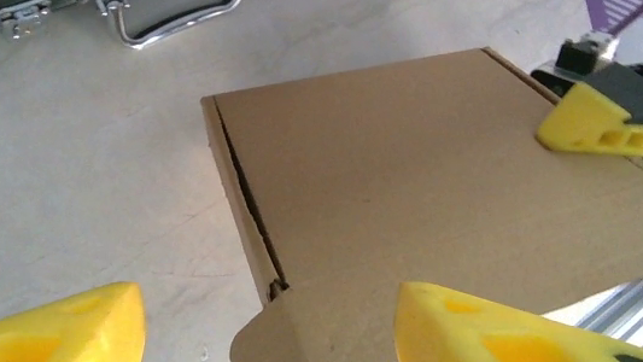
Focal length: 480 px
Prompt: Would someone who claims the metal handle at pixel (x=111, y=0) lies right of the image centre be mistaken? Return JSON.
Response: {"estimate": "yes"}

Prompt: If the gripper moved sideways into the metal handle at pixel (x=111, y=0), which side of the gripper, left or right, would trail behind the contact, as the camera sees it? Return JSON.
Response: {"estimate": "right"}

